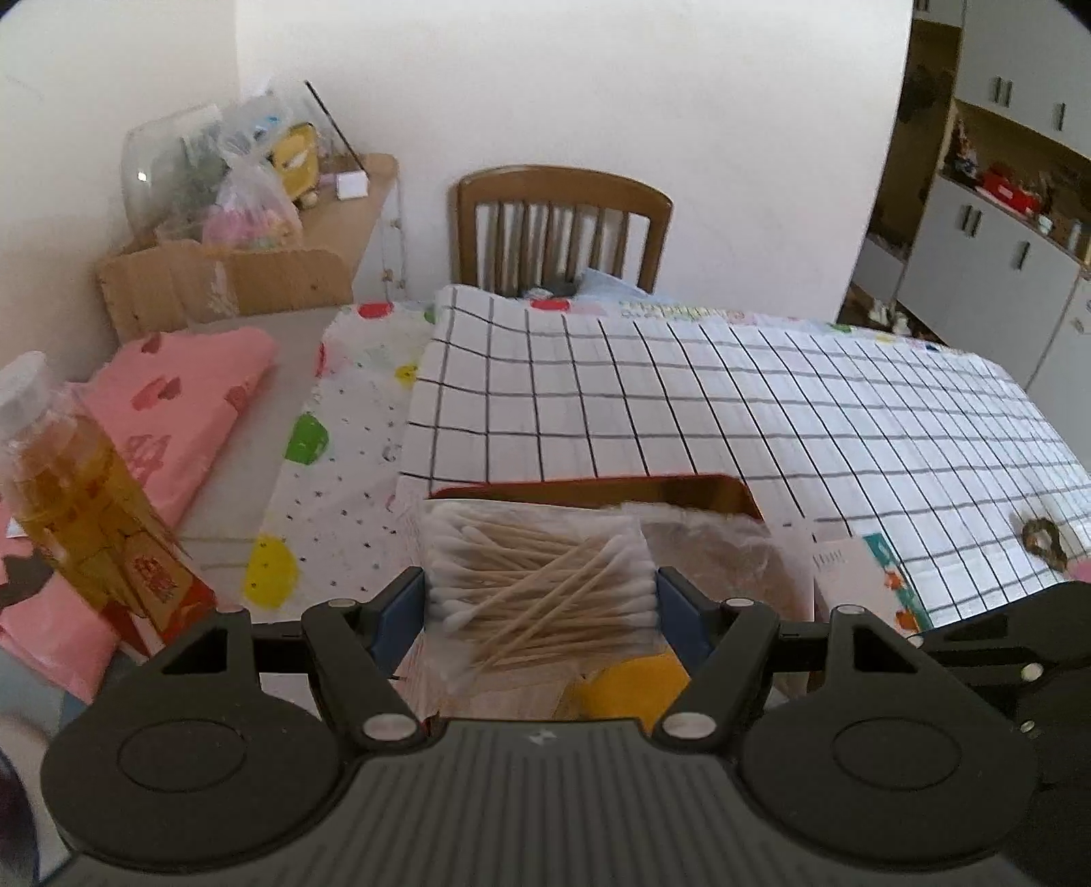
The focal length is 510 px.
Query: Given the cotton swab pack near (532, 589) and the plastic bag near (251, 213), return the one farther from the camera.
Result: plastic bag
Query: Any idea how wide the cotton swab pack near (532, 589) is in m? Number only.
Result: 0.062
